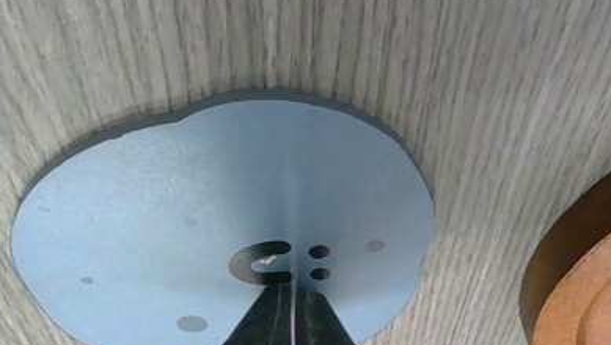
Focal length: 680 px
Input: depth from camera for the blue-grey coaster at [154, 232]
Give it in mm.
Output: 129 mm
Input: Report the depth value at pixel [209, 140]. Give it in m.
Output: 0.113 m
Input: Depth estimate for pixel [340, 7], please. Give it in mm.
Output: 100 mm
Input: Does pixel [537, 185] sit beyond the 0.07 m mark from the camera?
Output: yes
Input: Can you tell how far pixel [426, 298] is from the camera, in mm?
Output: 155 mm
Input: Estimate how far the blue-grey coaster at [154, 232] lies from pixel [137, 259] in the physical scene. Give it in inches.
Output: 0.4 in
